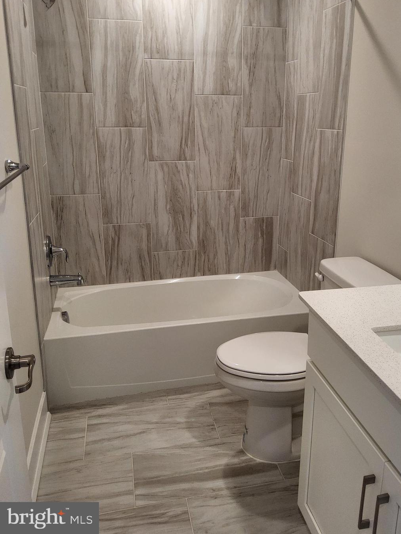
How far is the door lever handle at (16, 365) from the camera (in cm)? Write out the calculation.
Edge pixels: (7, 347), (24, 392)
Actual span ≈ 9.9 cm
Apparent span = √((24 − 7)² + (392 − 347)²) = 48 px
Focal length ≈ 440 px
Depth = focal length × actual span / apparent span = 440 × 9.9 / 48 = 90.8 cm
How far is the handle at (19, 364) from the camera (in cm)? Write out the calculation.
Edge pixels: (8, 347), (20, 394)
Actual span ≈ 9.8 cm
Apparent span = √((20 − 8)² + (394 − 347)²) = 49 px
Depth = focal length × actual span / apparent span = 440 × 9.8 / 49 = 88.0 cm
